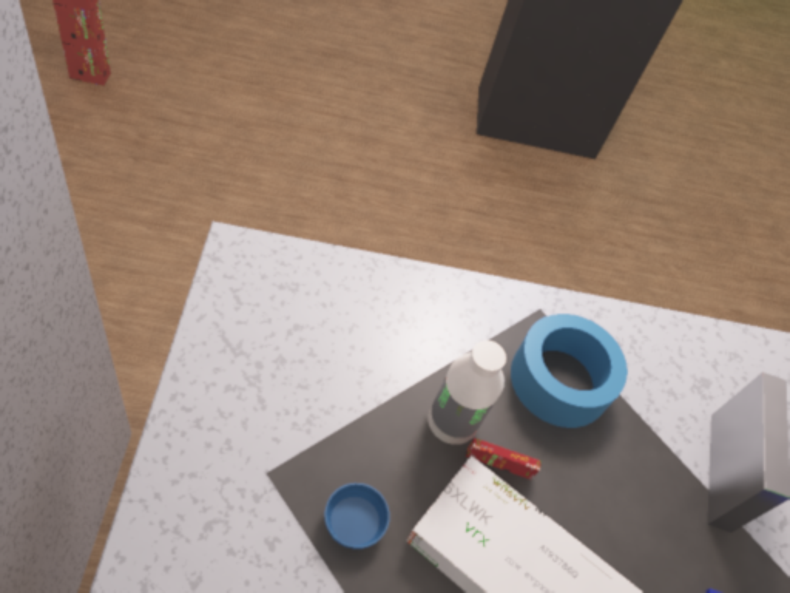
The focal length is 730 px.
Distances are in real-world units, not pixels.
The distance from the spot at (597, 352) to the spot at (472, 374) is 8in.
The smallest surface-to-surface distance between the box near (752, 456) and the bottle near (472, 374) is 10in.
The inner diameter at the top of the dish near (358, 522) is 2in.
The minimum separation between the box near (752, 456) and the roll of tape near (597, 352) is 5in.
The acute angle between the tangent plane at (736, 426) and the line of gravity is 0 degrees.
